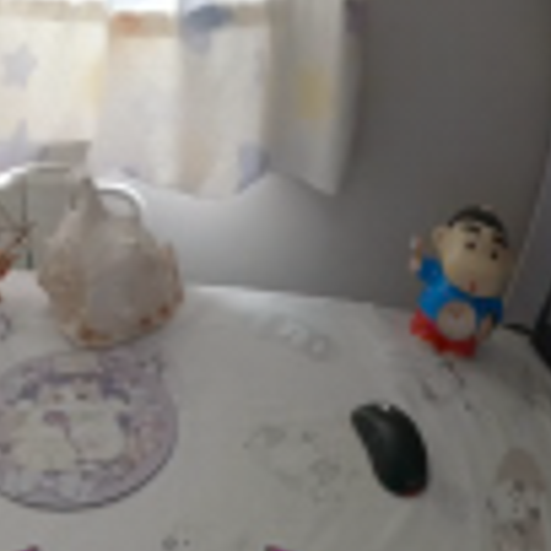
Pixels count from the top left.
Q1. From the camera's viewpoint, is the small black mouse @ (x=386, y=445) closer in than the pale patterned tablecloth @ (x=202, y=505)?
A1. No.

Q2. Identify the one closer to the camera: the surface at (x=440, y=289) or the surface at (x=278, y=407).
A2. The surface at (x=278, y=407).

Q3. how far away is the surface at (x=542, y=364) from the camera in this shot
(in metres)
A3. 0.746 m.

